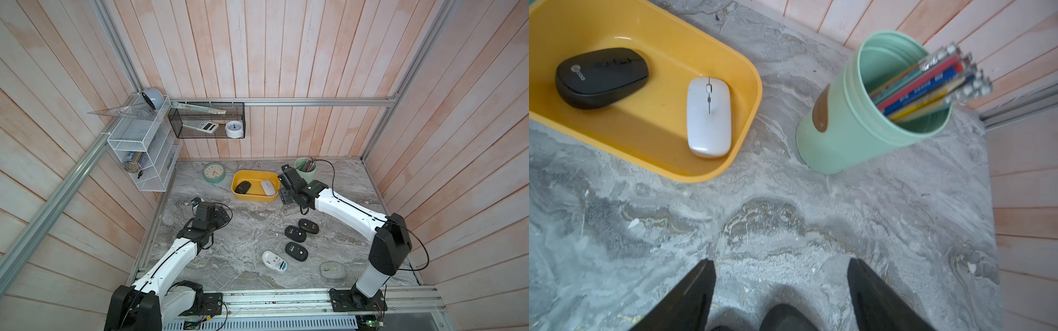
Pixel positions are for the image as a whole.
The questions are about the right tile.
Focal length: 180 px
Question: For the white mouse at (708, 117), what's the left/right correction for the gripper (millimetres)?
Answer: Approximately 101 mm left.

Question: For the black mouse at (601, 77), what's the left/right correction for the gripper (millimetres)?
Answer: Approximately 219 mm left.

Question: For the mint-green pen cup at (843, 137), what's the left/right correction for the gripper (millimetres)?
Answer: Approximately 69 mm right.

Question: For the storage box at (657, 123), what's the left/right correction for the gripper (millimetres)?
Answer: Approximately 173 mm left.

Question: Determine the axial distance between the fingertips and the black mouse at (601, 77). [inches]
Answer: Roughly 6.9 in.

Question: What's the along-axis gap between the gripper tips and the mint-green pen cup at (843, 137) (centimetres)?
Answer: 14.2 cm from the fingertips.

